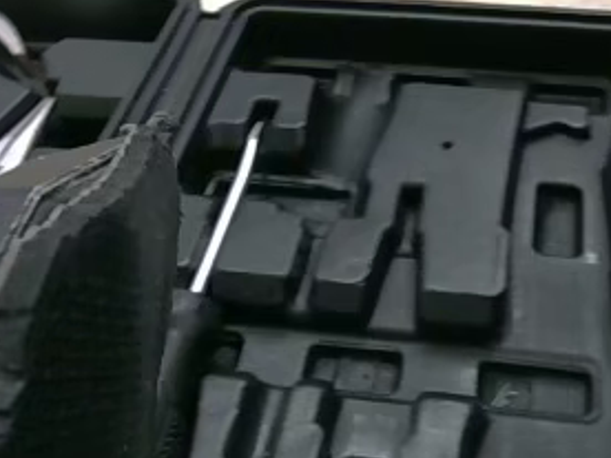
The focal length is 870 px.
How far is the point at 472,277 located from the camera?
21.9 cm

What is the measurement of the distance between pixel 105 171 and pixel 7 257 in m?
0.018

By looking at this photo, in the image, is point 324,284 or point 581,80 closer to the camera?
point 324,284

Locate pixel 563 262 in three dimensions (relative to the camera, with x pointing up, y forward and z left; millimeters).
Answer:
(-9, 237, -72)

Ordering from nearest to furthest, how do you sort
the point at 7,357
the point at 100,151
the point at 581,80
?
the point at 7,357 < the point at 100,151 < the point at 581,80

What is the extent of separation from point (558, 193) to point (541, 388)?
7.0 centimetres

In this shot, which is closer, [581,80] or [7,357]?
[7,357]

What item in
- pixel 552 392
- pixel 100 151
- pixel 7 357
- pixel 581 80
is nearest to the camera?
pixel 7 357

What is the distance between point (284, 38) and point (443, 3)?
0.057 m

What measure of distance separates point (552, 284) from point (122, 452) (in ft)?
0.572

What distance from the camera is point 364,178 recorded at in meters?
0.259

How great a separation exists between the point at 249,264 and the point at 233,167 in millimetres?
51

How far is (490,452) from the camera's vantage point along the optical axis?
19.8 cm

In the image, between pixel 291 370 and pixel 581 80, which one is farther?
pixel 581 80

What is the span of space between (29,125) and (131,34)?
0.196 feet

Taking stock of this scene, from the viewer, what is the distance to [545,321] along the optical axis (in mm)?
224

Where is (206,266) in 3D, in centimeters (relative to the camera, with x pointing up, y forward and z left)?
(-1.0, 23.4, 2.5)

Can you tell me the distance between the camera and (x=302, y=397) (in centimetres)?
20.3

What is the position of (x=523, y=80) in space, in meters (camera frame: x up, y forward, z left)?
(0.050, 0.288, -0.074)

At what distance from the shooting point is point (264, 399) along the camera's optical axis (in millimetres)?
207

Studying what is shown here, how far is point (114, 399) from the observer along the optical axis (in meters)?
0.077

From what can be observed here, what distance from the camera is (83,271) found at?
2.77 inches

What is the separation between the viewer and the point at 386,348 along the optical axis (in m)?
0.224
